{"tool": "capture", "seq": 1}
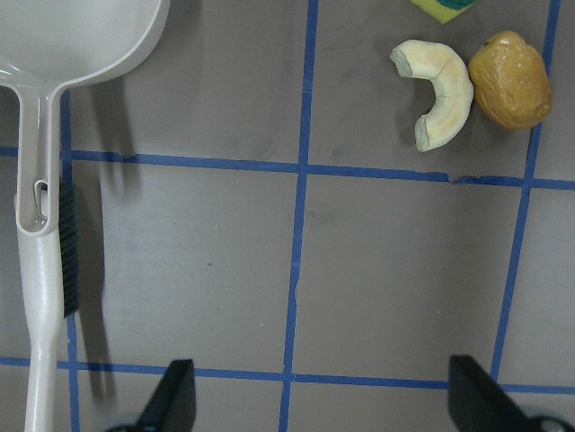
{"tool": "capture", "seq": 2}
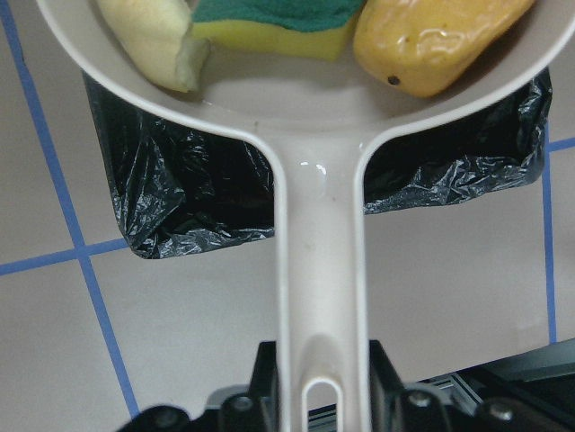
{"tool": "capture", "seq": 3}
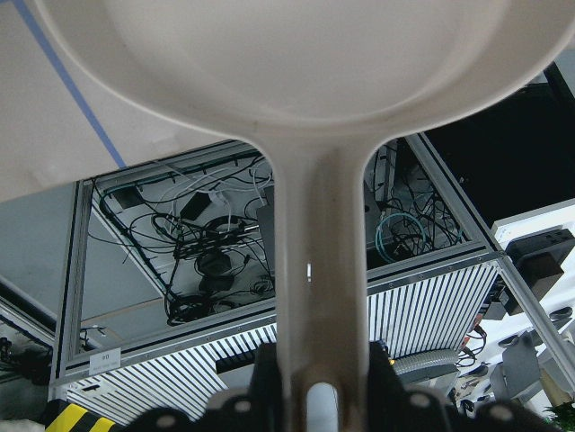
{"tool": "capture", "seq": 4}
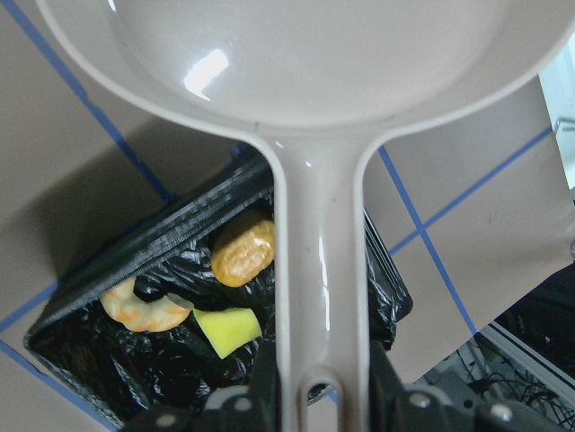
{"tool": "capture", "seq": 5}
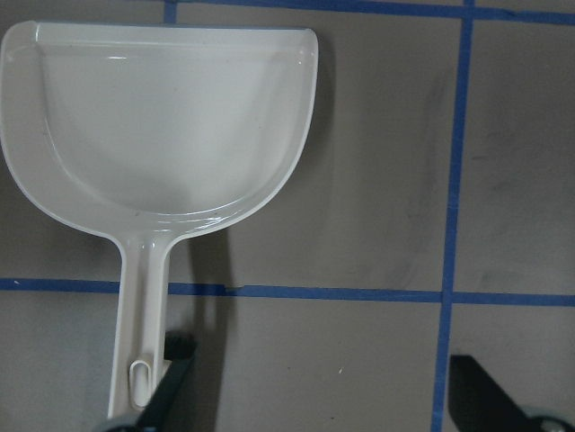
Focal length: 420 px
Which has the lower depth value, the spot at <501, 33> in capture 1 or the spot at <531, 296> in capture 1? The spot at <501, 33> in capture 1.
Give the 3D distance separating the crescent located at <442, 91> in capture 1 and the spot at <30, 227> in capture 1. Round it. 39 cm.
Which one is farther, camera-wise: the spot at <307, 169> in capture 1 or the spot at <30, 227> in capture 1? The spot at <307, 169> in capture 1.
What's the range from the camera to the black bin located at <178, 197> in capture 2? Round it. 29 cm.
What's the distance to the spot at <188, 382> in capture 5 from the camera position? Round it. 14 cm.
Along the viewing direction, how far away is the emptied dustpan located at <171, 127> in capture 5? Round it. 34 cm.
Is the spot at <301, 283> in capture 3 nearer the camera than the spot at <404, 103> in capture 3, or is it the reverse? The spot at <301, 283> in capture 3.
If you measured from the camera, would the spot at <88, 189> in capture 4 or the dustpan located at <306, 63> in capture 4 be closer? The dustpan located at <306, 63> in capture 4.
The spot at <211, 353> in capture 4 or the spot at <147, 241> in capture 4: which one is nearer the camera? The spot at <147, 241> in capture 4.
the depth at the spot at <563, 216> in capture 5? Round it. 36 cm.
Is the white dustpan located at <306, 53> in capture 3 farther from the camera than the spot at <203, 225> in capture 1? No.
